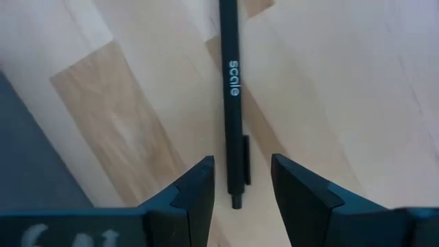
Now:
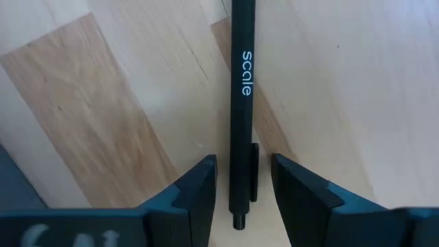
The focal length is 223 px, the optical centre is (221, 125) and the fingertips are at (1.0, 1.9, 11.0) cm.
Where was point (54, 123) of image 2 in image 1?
[89, 127]
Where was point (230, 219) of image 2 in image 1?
[229, 200]
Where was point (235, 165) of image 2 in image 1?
[230, 153]
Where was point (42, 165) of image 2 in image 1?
[81, 160]
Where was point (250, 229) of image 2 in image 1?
[246, 207]
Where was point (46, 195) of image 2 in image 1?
[84, 186]
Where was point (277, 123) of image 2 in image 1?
[263, 119]
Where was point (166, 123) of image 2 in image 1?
[174, 122]
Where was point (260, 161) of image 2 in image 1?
[252, 150]
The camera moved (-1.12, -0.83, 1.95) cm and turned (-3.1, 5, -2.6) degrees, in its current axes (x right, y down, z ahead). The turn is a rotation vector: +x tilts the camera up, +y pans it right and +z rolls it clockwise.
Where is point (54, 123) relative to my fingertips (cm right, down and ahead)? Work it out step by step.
Match in image 1: (89, 127)
Lens distortion: small
With the camera's turn undone = (89, 127) rotated by (3.1, -5, 2.6) degrees = (61, 108)
Shift in y = 108 − 123 = -15 px
Pixels from centre = 108 − 125 = -17 px
Depth = (focal length × move down − pixels from centre × move ahead) / shift = (223 × (-0.83) − (-17) × 1.95) / (-15) = (-185.09 − (-33.15)) / (-15) = -151.94 / (-15) = 10.1 cm
Right of the camera = (x − centre x) × depth / focal length = (54 − 221) × 10.1 / 223 = -7.6 cm
Down from the camera = (y − centre y) × depth / focal length = (123 − 125) × 10.1 / 223 = -0.1 cm
From the fingertips = (right, down, depth) − fingertips = (-7.6, -0.1, 10.1) − (1.0, 1.9, 11.0) = (-8.6, -2.0, -0.9) cm
If I closed now, would that point be between the fingertips? no
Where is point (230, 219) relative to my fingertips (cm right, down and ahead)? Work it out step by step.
Match in image 1: (229, 200)
Lens distortion: small
With the camera's turn undone = (229, 200) rotated by (3.1, -5, 2.6) degrees = (206, 187)
Shift in y = 187 − 219 = -32 px
Pixels from centre = 187 − 125 = 62 px
Depth = (focal length × move down − pixels from centre × move ahead) / shift = (223 × (-0.83) − 62 × 1.95) / (-32) = (-185.09 − 120.9) / (-32) = -305.99 / (-32) = 9.6 cm
Right of the camera = (x − centre x) × depth / focal length = (230 − 221) × 9.6 / 223 = 0.4 cm
Down from the camera = (y − centre y) × depth / focal length = (219 − 125) × 9.6 / 223 = 4.0 cm
From the fingertips = (right, down, depth) − fingertips = (0.4, 4.0, 9.6) − (1.0, 1.9, 11.0) = (-0.6, 2.1, -1.4) cm
If I closed now, would that point be between the fingertips? maybe
